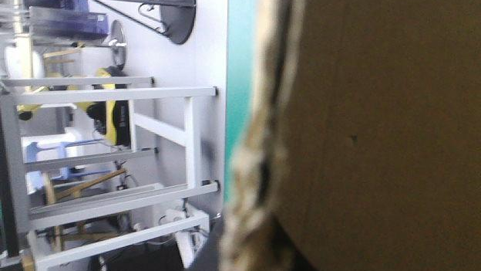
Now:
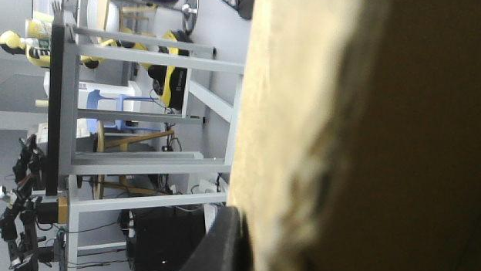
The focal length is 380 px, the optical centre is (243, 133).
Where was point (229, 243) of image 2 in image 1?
on the gripper
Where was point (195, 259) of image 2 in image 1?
on the gripper
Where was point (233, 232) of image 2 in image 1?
on the gripper
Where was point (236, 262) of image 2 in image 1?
on the gripper
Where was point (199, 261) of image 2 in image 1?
on the gripper
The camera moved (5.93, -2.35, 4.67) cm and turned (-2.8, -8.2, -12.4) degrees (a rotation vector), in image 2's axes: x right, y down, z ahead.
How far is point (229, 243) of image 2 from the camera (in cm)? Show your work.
Same point in image 1: it moves with the camera, so can't triangulate
Depth by eye ≈ 9.2 cm
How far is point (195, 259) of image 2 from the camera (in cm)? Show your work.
Same point in image 1: it moves with the camera, so can't triangulate
Depth by eye ≈ 8.6 cm
